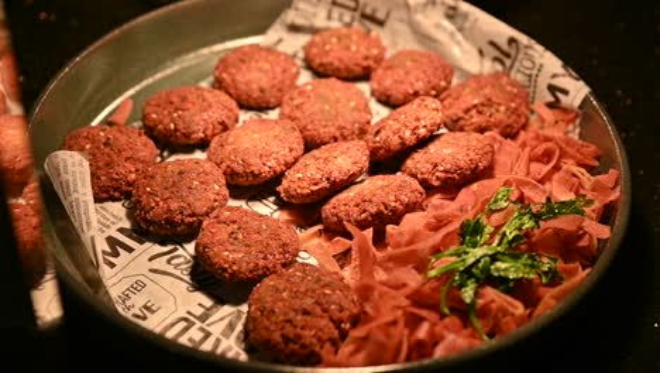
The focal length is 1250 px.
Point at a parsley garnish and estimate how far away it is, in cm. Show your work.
Pixel: (499, 250)
Endpoints: (440, 295), (583, 197)
Span in the image = √((583 − 440)² + (295 − 197)²) = 173 px
Actual span ≈ 8.2 cm
Distance = focal length × actual span / span in the image = 1250 × 8.2 / 173 = 59.2 cm
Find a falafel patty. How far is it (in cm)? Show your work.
Pixel: (301, 314)
Endpoints: (247, 334), (354, 295)
Span in the image = √((354 − 247)² + (334 − 295)²) = 114 px
Actual span ≈ 5.2 cm
Distance = focal length × actual span / span in the image = 1250 × 5.2 / 114 = 57.0 cm
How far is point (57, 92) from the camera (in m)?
0.685
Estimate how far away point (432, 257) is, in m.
0.598
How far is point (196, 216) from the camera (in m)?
0.634
